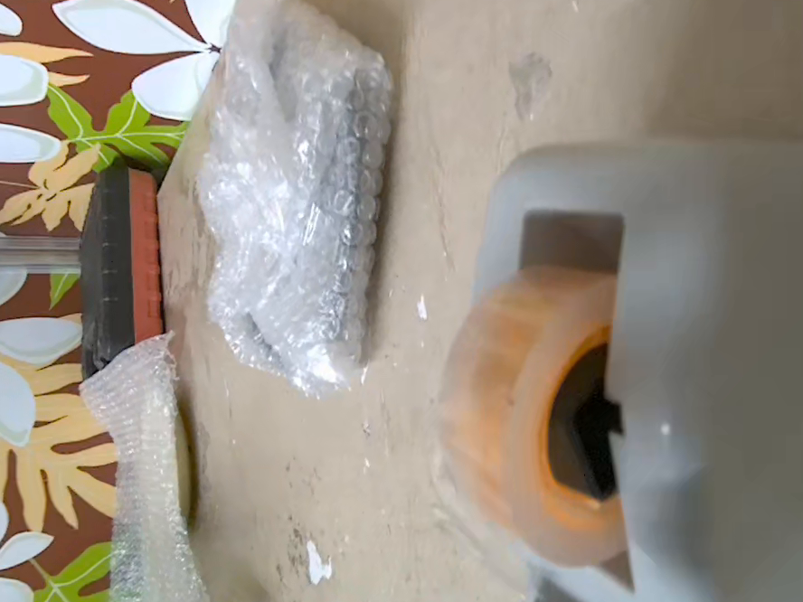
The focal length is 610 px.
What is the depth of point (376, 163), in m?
0.24
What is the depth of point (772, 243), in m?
0.09
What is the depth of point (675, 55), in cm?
14.1
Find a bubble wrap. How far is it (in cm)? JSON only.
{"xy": [290, 178], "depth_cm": 23.4}
